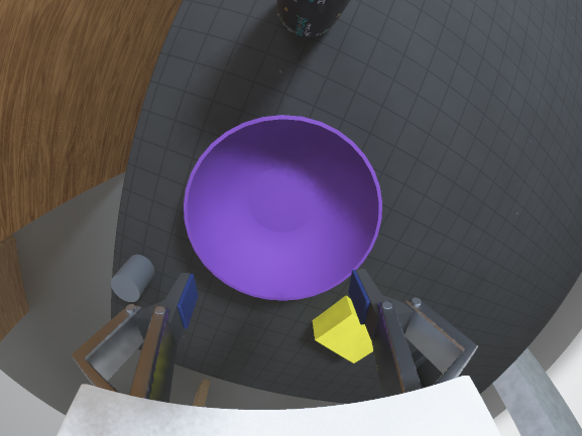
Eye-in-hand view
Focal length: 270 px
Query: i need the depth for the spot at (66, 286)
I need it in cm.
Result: 119.0
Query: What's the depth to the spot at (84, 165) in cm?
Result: 59.5
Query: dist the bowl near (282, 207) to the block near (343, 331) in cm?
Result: 15.7
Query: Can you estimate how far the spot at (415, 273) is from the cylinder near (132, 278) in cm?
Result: 31.9
